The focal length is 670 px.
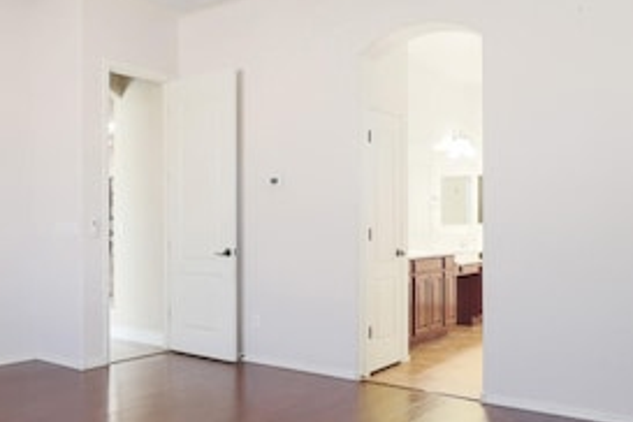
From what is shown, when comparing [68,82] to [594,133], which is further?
[68,82]

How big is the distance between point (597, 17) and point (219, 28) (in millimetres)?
2993

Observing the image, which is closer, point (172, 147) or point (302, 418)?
point (302, 418)

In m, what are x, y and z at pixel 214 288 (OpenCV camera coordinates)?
(-0.93, 0.69, 5.81)

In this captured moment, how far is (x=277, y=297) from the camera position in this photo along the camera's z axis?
564 centimetres

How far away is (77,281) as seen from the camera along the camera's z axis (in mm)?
5197

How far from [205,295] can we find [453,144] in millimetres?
3956

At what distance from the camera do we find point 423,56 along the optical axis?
775 cm

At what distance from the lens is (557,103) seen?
4.57m

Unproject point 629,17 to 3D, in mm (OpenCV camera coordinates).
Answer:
(1754, -1118, 4383)

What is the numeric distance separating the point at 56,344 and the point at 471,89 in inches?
258

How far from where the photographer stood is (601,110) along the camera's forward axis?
14.6 ft

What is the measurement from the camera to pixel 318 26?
217 inches

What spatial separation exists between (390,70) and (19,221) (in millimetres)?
3415

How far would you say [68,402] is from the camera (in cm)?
425

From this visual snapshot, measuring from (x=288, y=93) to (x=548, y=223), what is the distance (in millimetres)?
2248

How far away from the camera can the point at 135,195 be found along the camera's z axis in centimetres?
697

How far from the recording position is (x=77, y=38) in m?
5.26

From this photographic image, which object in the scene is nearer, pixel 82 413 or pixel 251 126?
pixel 82 413

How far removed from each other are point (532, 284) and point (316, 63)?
2.33 metres

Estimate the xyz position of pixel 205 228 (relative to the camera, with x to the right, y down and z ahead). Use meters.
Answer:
(-1.03, 0.16, 5.90)
